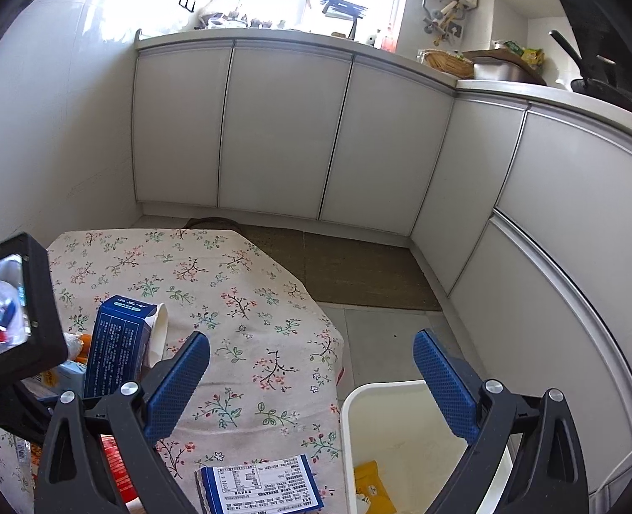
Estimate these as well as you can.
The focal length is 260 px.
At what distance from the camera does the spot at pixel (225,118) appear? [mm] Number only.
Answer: 746
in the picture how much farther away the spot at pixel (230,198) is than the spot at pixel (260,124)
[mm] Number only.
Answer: 155
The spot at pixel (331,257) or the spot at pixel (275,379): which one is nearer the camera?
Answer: spot at pixel (275,379)
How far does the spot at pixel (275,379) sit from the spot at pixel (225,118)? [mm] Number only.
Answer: 824
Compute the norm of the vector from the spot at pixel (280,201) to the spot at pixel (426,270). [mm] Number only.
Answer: 626
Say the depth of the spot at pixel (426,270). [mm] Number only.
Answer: 953
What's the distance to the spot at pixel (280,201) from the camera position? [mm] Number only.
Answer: 942
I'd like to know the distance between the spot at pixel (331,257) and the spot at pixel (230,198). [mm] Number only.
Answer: 442
